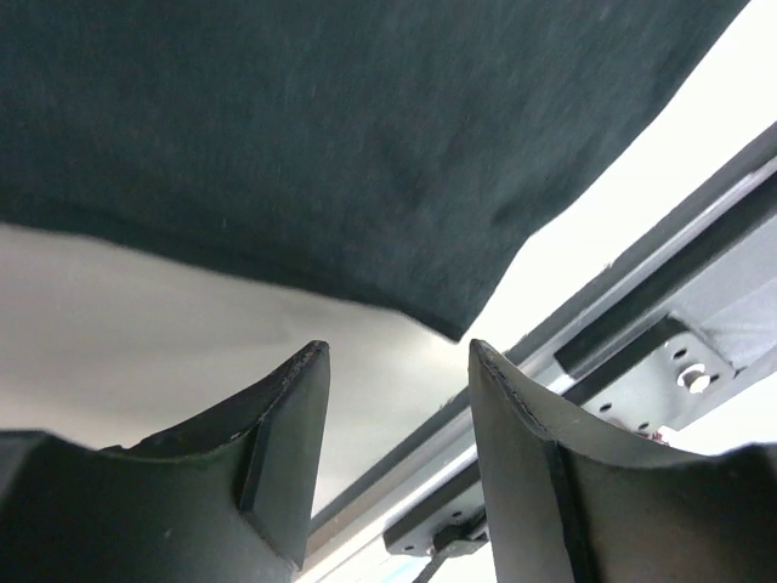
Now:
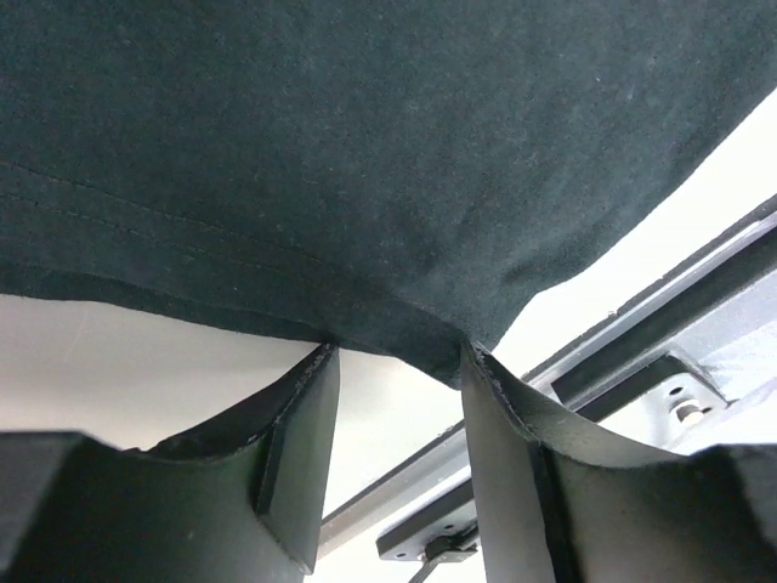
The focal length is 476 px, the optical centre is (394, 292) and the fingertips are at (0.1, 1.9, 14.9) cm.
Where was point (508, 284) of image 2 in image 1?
[498, 225]
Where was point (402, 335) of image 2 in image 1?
[395, 283]
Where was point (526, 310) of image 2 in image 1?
[519, 256]
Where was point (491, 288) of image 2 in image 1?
[481, 229]
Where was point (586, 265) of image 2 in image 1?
[576, 201]
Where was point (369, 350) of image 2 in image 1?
[365, 298]
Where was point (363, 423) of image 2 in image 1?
[363, 392]
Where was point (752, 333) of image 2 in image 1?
[754, 291]
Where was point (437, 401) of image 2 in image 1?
[437, 360]
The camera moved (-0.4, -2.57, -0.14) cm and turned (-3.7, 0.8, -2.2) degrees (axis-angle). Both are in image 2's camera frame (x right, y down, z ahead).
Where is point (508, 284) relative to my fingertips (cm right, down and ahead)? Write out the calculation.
Match in image 1: (498, 225)
Lens distortion: small
With the camera's turn undone = (498, 225) rotated by (3.7, -0.8, 2.2) degrees = (495, 198)
Disparity in y = 198 - 284 = -86 px
Pixels from centre = 198 - 292 = -94 px
Depth = (focal length * move down - pixels from centre * move ahead) / disparity = (476 * (-2.57) - (-94) * (-0.14)) / (-86) = (-1223.32 - 13.16) / (-86) = -1236.48 / (-86) = 14.4 cm
Right of the camera = (x - centre x) * depth / focal length = (508 - 394) * 14.4 / 476 = 3.4 cm
Down from the camera = (y - centre y) * depth / focal length = (284 - 292) * 14.4 / 476 = -0.2 cm
From the fingertips = (right, down, depth) - fingertips = (3.4, -0.2, 14.4) - (0.1, 1.9, 14.9) = (3.3, -2.1, -0.5) cm
Between the fingers? maybe
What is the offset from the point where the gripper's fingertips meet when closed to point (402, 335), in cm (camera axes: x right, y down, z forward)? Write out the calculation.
Match in image 1: (395, 283)
Lens distortion: small
With the camera's turn undone = (395, 283) rotated by (3.7, -0.8, 2.2) degrees = (389, 252)
Disparity in y = 252 - 335 = -83 px
Pixels from centre = 252 - 292 = -40 px
Depth = (focal length * move down - pixels from centre * move ahead) / disparity = (476 * (-2.57) - (-40) * (-0.14)) / (-83) = (-1223.32 - 5.6) / (-83) = -1228.92 / (-83) = 14.8 cm
Right of the camera = (x - centre x) * depth / focal length = (402 - 394) * 14.8 / 476 = 0.2 cm
Down from the camera = (y - centre y) * depth / focal length = (335 - 292) * 14.8 / 476 = 1.3 cm
From the fingertips = (right, down, depth) - fingertips = (0.2, 1.3, 14.8) - (0.1, 1.9, 14.9) = (0.1, -0.6, -0.1) cm
Between the fingers? yes
